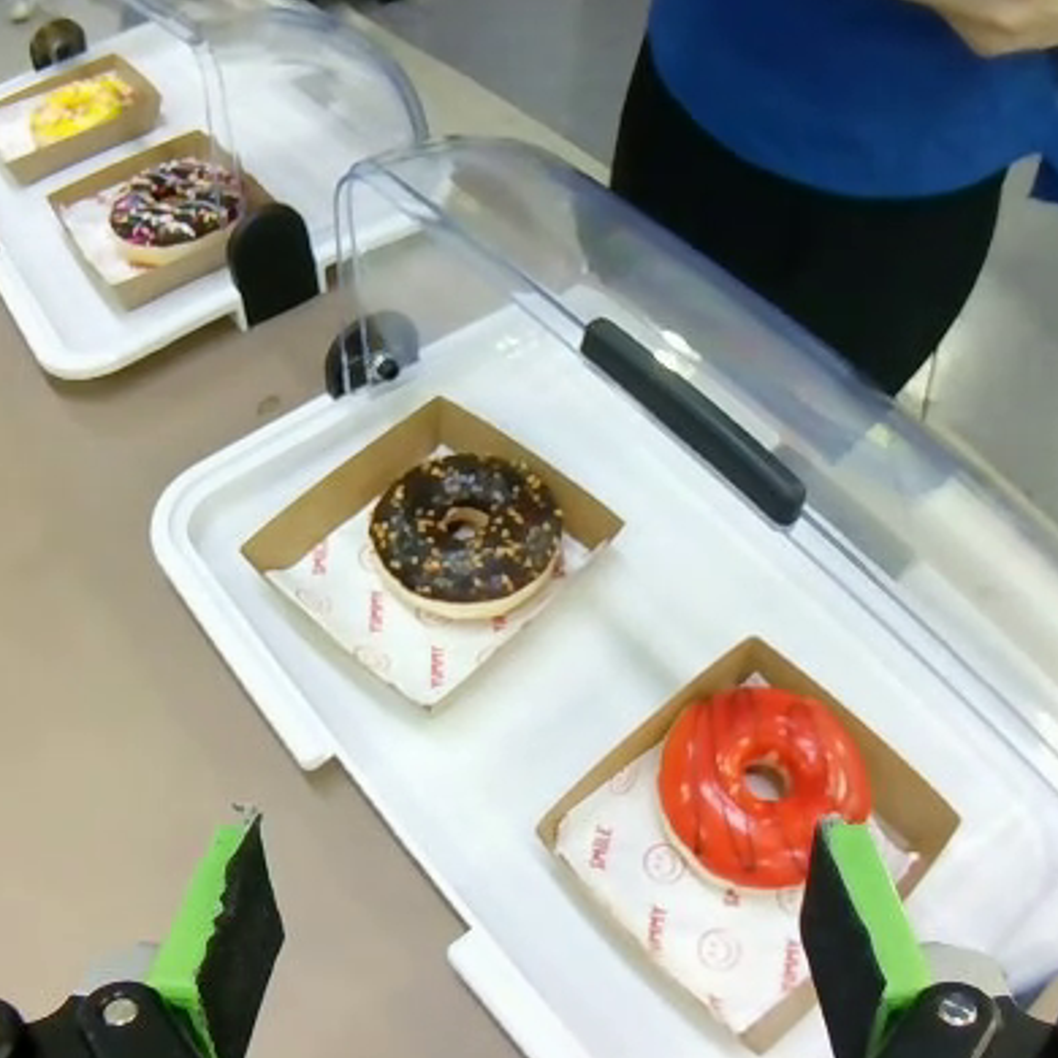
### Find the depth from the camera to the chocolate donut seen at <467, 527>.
Estimated at 0.478 meters.

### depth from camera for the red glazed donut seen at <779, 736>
It's about 0.408 meters away.

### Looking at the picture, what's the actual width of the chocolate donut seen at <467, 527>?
0.091 meters

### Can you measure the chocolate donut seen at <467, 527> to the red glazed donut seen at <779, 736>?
Roughly 0.180 meters.

